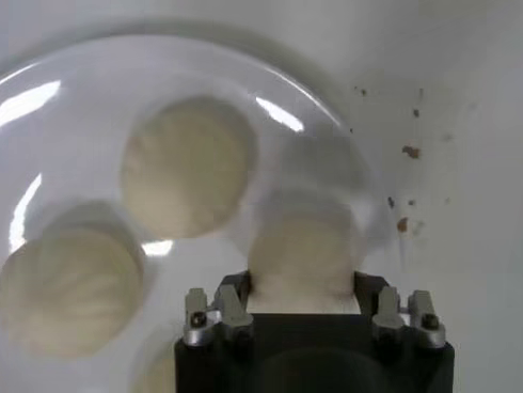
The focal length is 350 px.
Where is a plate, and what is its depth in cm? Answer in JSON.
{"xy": [3, 103], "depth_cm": 22.5}
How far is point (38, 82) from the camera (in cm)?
22.7
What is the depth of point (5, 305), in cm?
22.5
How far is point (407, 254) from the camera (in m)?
0.296
